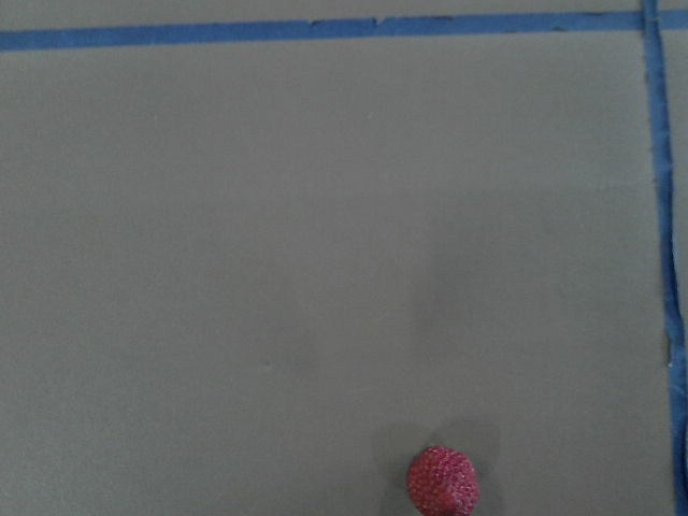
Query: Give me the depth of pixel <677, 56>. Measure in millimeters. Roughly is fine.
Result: 260
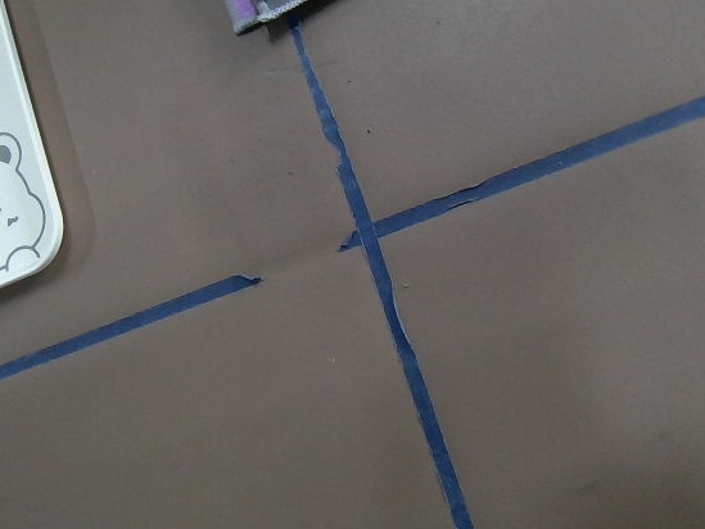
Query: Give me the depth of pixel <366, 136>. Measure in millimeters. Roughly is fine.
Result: 356
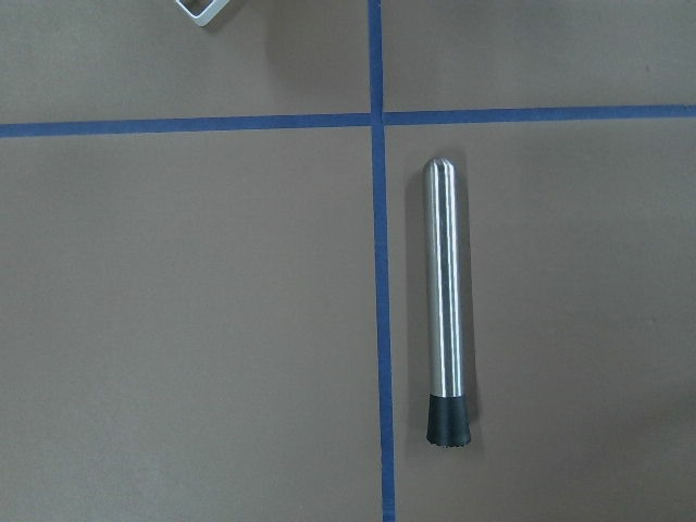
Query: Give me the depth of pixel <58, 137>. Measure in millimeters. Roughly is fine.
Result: 377
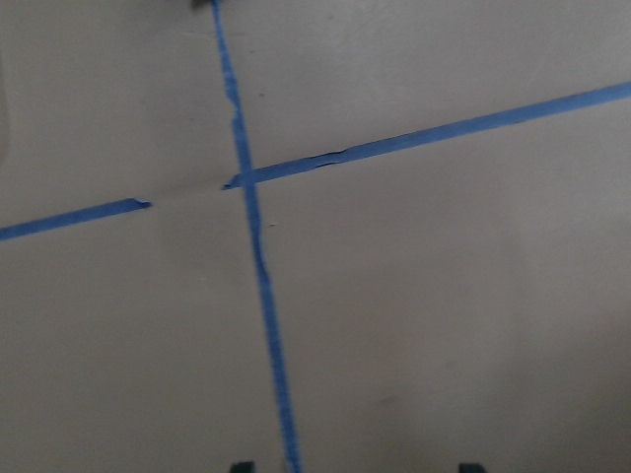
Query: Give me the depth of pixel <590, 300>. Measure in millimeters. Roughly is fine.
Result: 298
